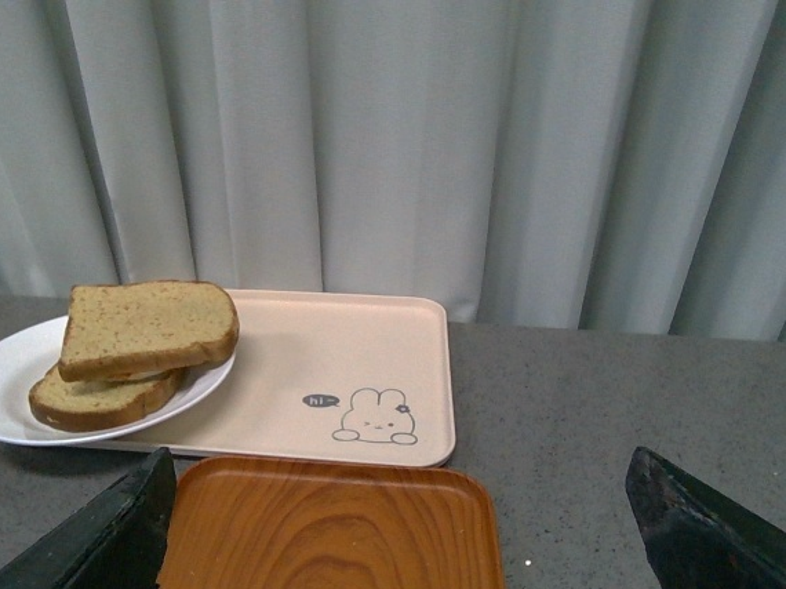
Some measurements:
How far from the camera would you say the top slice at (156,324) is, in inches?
18.1 in
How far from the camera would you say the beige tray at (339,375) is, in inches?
20.7 in
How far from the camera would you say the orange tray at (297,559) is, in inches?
13.9 in
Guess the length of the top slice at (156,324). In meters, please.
0.138 m
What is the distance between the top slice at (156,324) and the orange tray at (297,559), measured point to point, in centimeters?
22.6 cm
